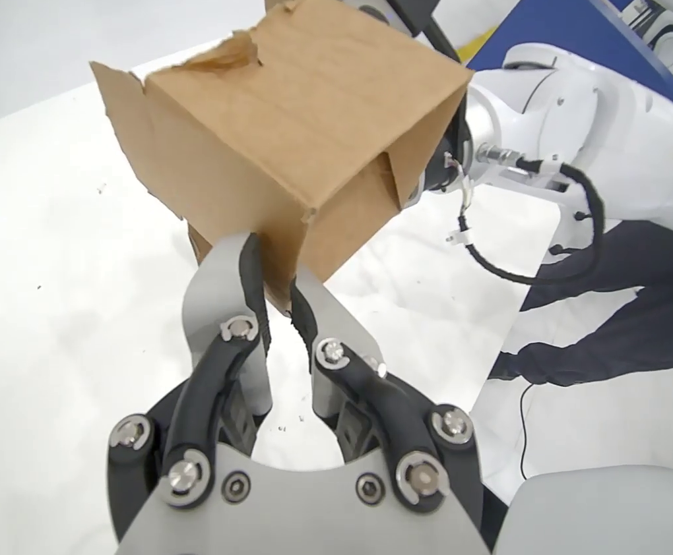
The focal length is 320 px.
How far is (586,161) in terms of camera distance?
0.26m

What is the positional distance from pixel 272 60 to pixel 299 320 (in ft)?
0.33

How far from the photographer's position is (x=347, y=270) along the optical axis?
0.39 meters

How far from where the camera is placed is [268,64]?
0.378ft

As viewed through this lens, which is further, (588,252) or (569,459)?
(569,459)

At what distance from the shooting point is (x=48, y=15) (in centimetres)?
100.4

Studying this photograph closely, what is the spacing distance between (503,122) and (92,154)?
1.256ft

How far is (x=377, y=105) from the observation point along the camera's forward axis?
0.379 ft

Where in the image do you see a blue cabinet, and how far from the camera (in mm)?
(583, 11), 935 mm

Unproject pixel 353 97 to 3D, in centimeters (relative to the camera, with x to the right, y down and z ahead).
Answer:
(0.7, -6.7, 11.5)

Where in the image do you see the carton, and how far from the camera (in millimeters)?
(299, 130), 104 millimeters

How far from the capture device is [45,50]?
37.71 inches

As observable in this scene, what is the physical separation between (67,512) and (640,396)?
92.79 inches

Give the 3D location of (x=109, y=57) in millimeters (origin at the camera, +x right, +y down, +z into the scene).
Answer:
(-873, -859, 1064)

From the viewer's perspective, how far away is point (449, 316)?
42.5 cm

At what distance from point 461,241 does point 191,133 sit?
0.19 metres

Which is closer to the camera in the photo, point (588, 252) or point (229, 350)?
point (229, 350)

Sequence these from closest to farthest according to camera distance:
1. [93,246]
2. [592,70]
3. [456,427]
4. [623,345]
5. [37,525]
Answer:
[456,427], [37,525], [592,70], [93,246], [623,345]

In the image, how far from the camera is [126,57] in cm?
109.3
